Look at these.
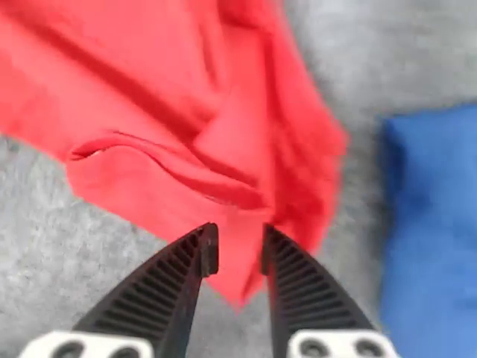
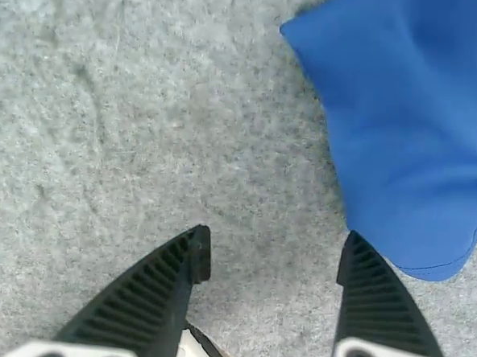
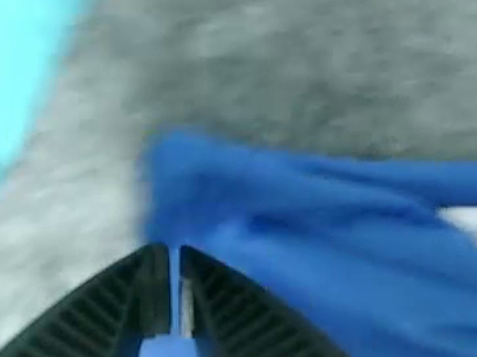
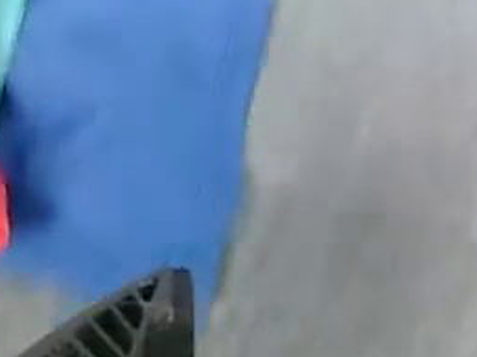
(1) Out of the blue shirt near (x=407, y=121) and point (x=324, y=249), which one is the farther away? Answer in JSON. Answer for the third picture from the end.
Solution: {"result": "point (x=324, y=249)"}
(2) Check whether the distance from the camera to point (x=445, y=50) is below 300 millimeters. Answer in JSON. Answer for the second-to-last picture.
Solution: {"result": true}
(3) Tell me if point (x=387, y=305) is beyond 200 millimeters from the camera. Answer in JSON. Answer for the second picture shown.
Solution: {"result": false}
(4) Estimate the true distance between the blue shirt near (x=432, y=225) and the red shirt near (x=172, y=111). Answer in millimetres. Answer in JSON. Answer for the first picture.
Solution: {"result_mm": 150}
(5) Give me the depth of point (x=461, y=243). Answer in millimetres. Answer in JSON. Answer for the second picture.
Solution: {"result_mm": 204}
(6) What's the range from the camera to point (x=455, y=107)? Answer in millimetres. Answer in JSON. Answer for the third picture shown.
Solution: {"result_mm": 137}
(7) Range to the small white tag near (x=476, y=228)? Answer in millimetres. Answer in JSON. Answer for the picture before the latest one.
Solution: {"result_mm": 141}
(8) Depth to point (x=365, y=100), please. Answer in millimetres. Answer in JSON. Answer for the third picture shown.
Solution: {"result_mm": 135}
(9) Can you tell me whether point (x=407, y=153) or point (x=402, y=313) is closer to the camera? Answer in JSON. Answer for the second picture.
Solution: {"result": "point (x=402, y=313)"}
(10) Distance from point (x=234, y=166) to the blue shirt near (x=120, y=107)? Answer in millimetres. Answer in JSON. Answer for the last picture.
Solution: {"result_mm": 51}
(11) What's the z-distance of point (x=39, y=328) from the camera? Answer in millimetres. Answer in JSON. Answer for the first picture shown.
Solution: {"result_mm": 204}
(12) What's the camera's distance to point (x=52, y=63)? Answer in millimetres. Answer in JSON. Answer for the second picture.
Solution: {"result_mm": 194}
